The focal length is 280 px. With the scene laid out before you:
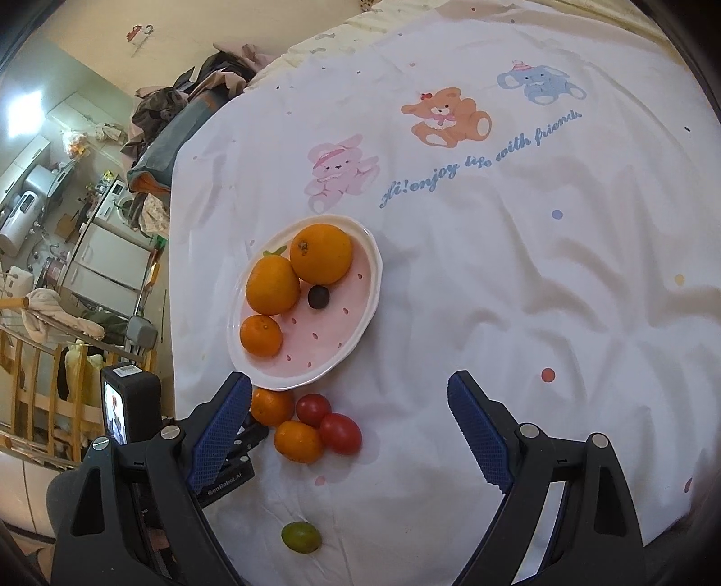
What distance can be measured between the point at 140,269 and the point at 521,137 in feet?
9.41

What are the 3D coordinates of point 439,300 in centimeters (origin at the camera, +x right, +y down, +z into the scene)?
(7.1, 0.0, 21.3)

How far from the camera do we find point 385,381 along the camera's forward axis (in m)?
0.21

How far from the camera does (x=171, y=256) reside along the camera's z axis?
0.46 meters

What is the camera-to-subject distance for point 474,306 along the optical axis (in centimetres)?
19.7

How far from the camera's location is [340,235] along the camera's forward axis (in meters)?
0.26

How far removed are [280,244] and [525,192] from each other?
27.9 centimetres

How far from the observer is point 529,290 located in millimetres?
178

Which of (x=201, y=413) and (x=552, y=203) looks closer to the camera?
(x=201, y=413)

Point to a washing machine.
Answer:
(117, 199)

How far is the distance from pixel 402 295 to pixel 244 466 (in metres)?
0.19

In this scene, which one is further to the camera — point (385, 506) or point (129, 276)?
point (129, 276)

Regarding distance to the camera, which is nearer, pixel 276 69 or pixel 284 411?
pixel 284 411

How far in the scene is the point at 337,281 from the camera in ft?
0.94

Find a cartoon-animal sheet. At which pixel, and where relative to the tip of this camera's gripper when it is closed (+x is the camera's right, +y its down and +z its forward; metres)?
(450, 225), offset (0.090, -0.104, 0.103)

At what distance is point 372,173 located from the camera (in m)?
0.31

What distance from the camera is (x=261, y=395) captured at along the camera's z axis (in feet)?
0.78

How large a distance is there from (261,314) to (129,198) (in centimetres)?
293.5

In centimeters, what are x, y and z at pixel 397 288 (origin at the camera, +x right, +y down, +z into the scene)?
(4.2, -1.0, 23.8)
